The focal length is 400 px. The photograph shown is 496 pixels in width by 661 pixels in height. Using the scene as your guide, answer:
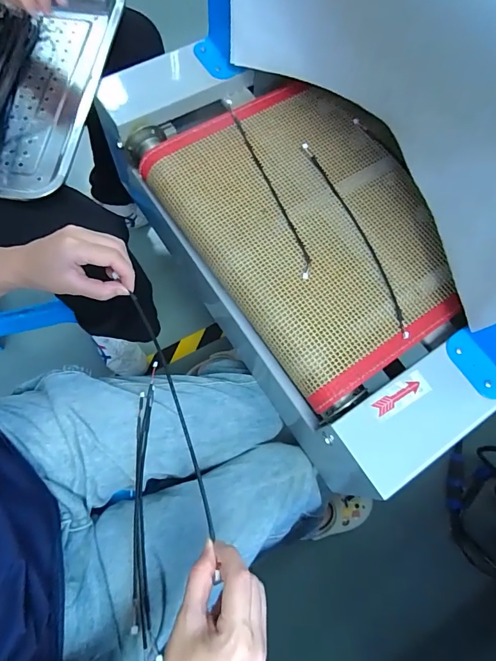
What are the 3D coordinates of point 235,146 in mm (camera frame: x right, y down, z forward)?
(-16, -241, 517)

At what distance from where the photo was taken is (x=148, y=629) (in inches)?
15.23

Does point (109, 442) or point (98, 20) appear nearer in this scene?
point (109, 442)

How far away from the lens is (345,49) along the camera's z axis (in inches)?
17.59

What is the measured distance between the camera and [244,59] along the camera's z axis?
1.728 ft

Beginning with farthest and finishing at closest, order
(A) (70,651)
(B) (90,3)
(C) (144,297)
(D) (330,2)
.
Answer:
(C) (144,297) → (B) (90,3) → (D) (330,2) → (A) (70,651)

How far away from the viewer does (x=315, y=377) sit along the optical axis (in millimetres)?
431

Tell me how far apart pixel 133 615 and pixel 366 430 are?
0.959 ft

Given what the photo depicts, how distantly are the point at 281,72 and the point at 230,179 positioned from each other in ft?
0.523

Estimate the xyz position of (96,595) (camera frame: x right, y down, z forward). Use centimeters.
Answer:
(-14.6, 25.6, 38.1)

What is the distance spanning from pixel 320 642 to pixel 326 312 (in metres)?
0.980

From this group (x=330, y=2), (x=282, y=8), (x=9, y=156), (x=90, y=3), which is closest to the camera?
(x=330, y=2)

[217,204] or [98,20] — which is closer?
[217,204]

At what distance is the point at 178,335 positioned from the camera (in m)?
1.051

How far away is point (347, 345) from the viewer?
1.443 feet

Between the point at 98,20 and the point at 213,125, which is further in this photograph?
the point at 98,20

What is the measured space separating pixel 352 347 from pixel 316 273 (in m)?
0.097

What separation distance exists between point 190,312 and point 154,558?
690 millimetres

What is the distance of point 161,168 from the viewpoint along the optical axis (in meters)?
0.506

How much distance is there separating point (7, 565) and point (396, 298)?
0.460 m

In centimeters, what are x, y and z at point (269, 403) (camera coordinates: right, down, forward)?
(3.2, 10.7, 58.1)

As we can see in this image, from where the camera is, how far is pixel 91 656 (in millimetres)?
358

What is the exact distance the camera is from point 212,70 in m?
0.554
